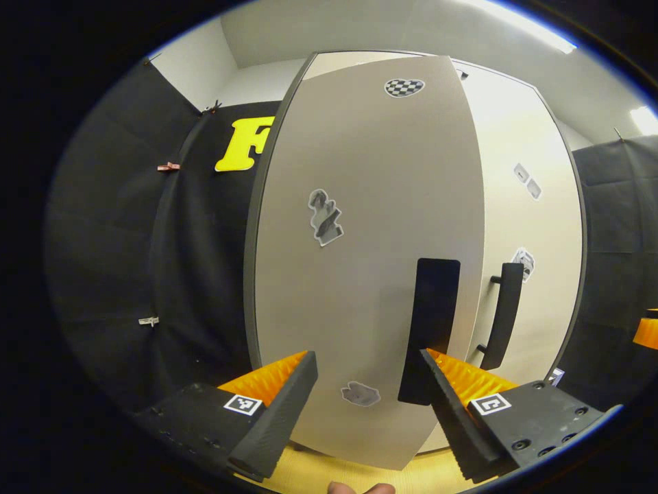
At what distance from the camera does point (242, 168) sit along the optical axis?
79.4 cm

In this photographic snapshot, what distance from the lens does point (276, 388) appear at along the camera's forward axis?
0.09 metres

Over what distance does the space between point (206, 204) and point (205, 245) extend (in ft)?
0.62

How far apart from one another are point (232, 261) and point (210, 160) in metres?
0.51

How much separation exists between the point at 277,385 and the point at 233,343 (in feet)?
2.82

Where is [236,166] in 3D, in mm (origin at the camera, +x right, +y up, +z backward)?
(-395, 369, -793)

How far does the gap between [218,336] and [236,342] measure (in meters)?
0.09

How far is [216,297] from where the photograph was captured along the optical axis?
77.4 centimetres

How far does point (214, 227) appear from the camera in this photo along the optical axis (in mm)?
783

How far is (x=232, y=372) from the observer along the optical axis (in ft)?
2.52

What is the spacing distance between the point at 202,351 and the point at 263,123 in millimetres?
1166

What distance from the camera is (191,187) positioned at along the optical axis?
77.8 centimetres

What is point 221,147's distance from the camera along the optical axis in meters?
0.80

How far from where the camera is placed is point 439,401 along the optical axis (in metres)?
0.07

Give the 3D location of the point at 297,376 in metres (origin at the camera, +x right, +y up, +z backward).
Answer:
(-0.022, -0.081, -0.103)

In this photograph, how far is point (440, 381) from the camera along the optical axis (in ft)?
0.27

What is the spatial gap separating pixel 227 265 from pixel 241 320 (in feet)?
0.80

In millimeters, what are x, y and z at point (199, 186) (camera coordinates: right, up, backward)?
(-563, 285, -782)
